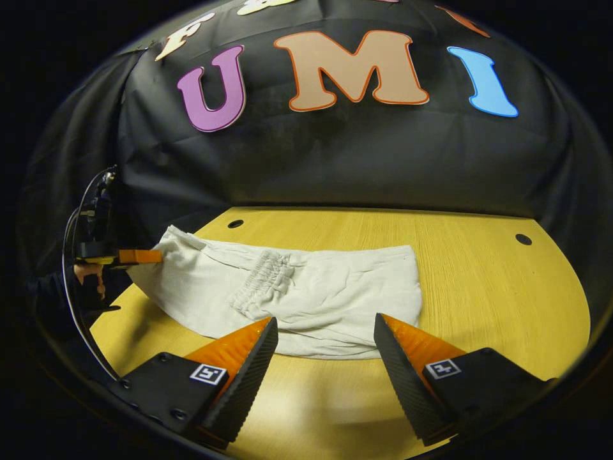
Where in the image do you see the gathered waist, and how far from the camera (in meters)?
[261,278], 0.324 meters

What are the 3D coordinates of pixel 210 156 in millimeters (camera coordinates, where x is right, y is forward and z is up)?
(-326, 593, 277)

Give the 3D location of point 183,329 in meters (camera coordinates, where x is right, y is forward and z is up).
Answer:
(-0.228, 0.279, -0.200)

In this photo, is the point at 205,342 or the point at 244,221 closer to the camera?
the point at 205,342

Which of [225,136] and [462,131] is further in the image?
[225,136]

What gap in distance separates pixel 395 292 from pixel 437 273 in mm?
123

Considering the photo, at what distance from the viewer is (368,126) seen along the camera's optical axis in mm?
429

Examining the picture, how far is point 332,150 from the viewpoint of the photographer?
49.6 cm

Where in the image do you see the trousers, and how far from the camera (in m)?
(328,294), 0.297 m

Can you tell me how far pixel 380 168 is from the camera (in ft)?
1.590

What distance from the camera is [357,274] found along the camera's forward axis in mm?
322

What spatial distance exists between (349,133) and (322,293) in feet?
1.392

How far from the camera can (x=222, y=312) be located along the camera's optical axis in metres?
0.311

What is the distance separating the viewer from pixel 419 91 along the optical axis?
328 mm

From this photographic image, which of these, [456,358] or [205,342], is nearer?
[456,358]

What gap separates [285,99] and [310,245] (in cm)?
43.5

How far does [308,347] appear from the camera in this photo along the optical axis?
22.4 centimetres

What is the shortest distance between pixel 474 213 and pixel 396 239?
0.308 metres

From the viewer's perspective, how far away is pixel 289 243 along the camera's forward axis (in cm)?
50.5

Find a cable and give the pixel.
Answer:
(69, 294)

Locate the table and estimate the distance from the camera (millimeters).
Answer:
[487, 299], 221 millimeters
